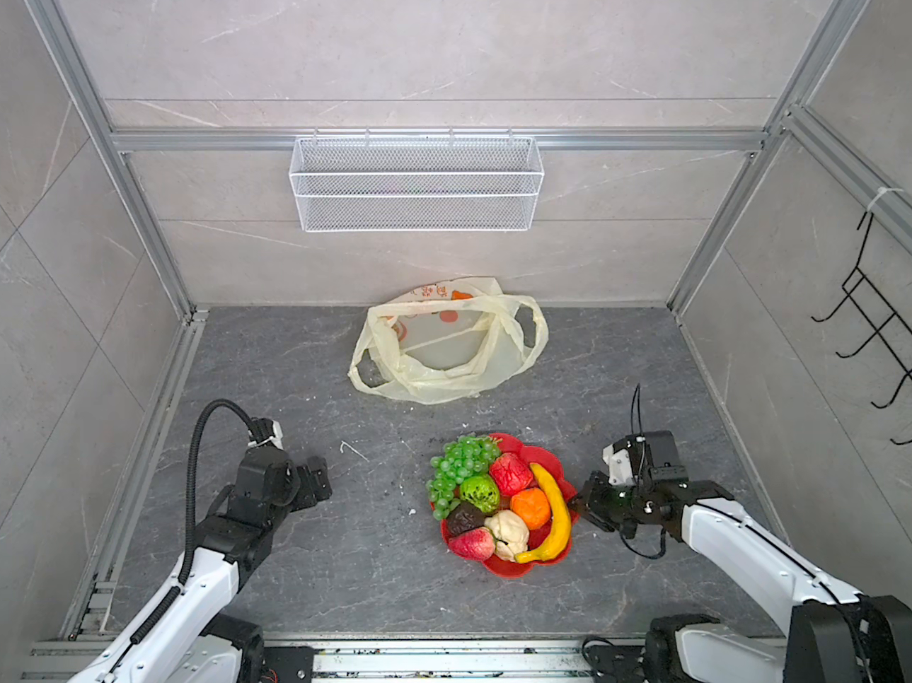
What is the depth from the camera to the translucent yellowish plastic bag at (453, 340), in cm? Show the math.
Real size ≈ 37.7 cm
Edges: (361, 340), (545, 340)
Apparent size = 545 - 361 = 184 px
Focal length ≈ 520 px
Depth = focal length * real size / apparent size = 520 * 37.7 / 184 = 106.5 cm
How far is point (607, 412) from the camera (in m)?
1.048
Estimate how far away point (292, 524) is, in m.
0.897
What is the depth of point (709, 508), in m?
0.592
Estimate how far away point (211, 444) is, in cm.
99.9
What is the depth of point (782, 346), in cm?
94.4
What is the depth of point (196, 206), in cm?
106.0
